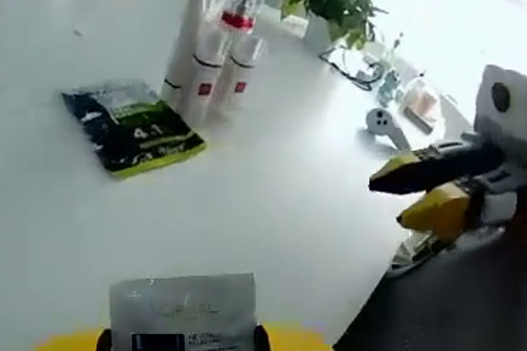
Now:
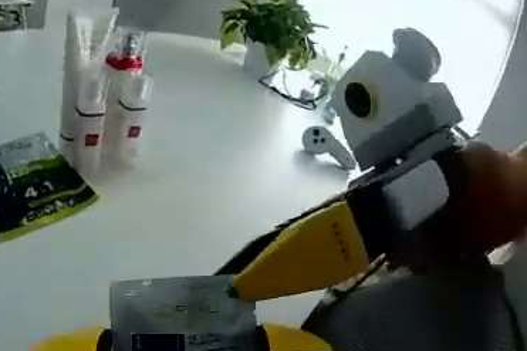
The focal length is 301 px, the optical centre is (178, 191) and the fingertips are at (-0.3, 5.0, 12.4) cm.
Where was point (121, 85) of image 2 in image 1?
[235, 42]
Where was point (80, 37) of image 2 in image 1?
out of view
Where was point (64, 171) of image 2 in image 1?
[169, 116]
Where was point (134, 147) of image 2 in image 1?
[236, 101]
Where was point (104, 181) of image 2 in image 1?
[209, 131]
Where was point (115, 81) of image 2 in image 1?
[229, 37]
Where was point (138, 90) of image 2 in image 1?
[251, 48]
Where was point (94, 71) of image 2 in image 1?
[213, 25]
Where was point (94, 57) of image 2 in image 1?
[214, 11]
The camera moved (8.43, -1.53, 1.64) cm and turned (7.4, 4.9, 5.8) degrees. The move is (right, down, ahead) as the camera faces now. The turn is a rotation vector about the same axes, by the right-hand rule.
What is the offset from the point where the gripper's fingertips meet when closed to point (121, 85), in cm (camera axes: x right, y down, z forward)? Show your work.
Same point in image 1: (235, 42)
Lens distortion: too large to triangulate
Depth by eye: about 31.6 cm
Right of the camera: about -6.4 cm
Down from the camera: about -11.8 cm
From the fingertips = (right, down, depth) - fingertips = (-6.4, -11.8, 31.6) - (-0.3, 5.0, 12.4) = (-6.1, -16.8, 19.2) cm
Between the fingers? no
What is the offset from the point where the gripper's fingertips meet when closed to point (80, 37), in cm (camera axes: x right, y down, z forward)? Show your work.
Same point in image 1: out of view, so can't triangulate
Depth by eye: about 26.1 cm
Right of the camera: about -9.8 cm
Down from the camera: about -15.4 cm
From the fingertips = (right, down, depth) - fingertips = (-9.8, -15.4, 26.1) - (-0.3, 5.0, 12.4) = (-9.5, -20.4, 13.7) cm
Between the fingers? no
